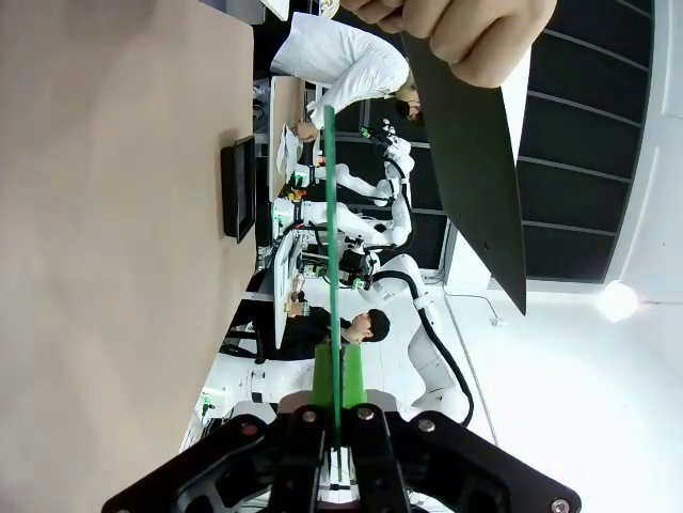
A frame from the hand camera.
### Which has the larger distance to the camera, pixel 282,376 or pixel 496,337?
[A] pixel 282,376 [B] pixel 496,337
[B]

### Camera distance of pixel 519,376?
[A] 380 centimeters [B] 1666 centimeters [C] 796 centimeters
[A]

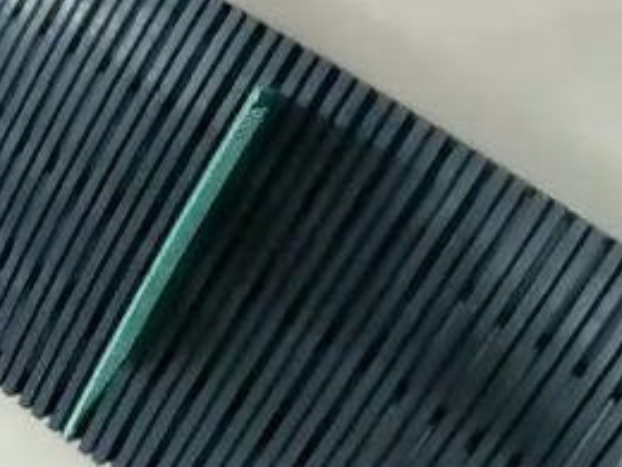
### Camera distance of pixel 154,118?
[A] 137 centimeters [B] 31 centimeters [C] 84 centimeters [D] 51 centimeters
[B]

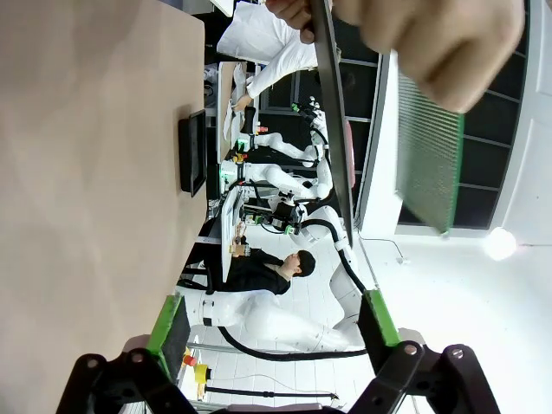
### Camera distance of pixel 218,117?
[A] 34 centimeters [B] 75 centimeters [C] 163 centimeters [D] 356 centimeters
[C]

